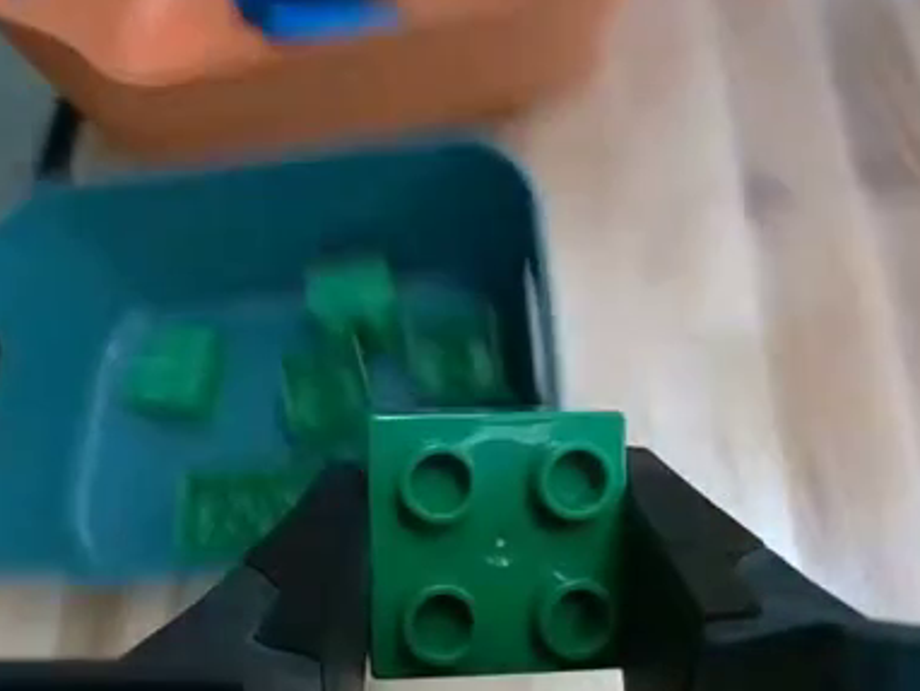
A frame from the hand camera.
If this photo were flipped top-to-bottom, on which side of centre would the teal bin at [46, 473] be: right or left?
left
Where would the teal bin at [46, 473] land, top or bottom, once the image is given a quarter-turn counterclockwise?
bottom
